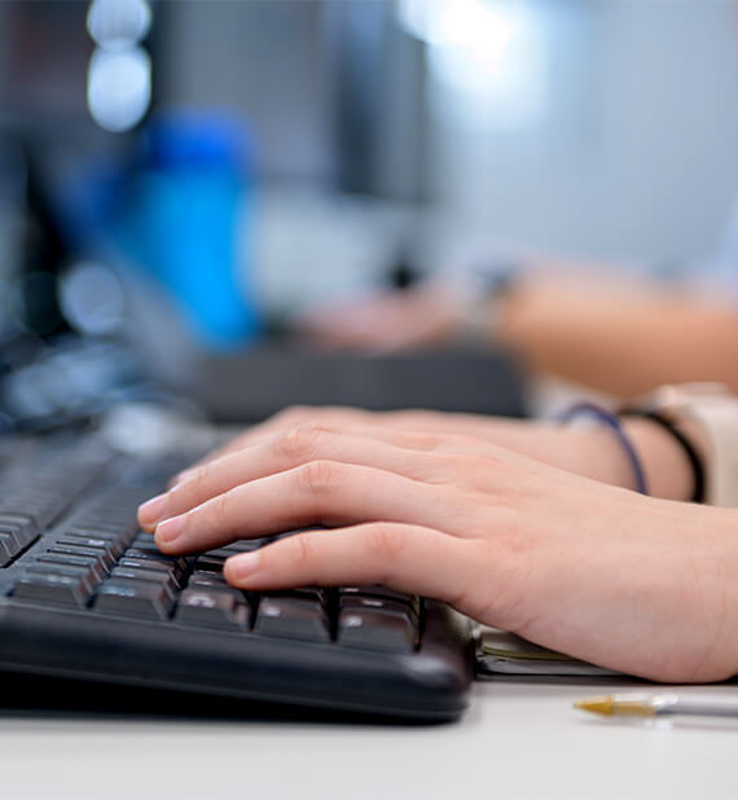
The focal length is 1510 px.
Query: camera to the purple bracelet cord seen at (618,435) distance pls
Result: I'd say 505 mm.
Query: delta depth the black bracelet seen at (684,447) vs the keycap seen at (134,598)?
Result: Estimated 136 mm.
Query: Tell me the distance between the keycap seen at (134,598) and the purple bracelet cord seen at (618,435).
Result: It's about 200 mm.
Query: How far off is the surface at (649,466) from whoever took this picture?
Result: 498 mm or so.
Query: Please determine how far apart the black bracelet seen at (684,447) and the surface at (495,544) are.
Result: My estimate is 140 mm.
